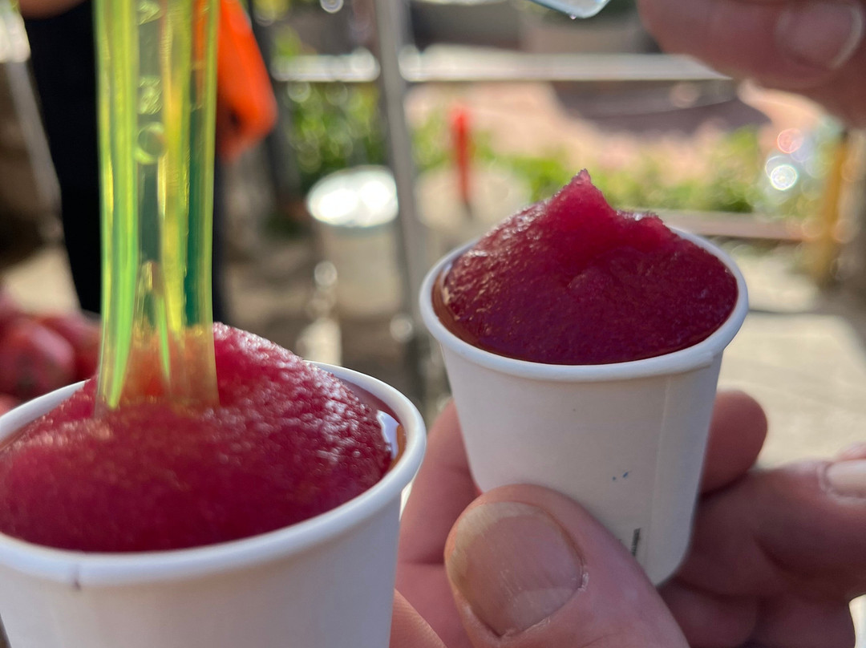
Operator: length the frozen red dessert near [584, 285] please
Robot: around 4.6 centimeters
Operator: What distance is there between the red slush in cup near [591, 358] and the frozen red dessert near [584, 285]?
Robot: around 1.1 centimeters
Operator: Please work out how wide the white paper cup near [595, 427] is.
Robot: around 4.5 centimeters
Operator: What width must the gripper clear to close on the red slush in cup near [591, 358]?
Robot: around 4.9 centimeters
